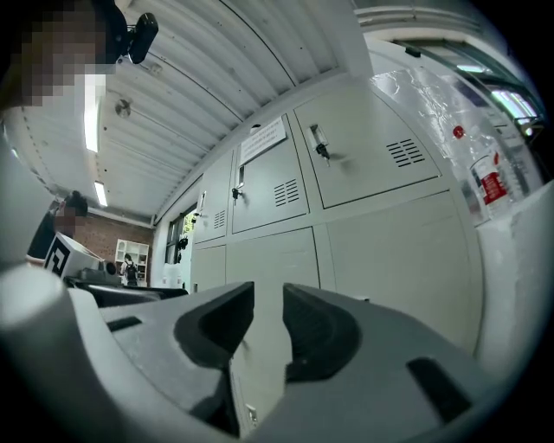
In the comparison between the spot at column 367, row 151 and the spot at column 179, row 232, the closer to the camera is the spot at column 367, row 151.
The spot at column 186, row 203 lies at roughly 2.517 metres from the camera.
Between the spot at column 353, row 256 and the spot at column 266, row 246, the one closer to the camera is the spot at column 353, row 256.
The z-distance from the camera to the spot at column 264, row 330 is 0.269 metres.
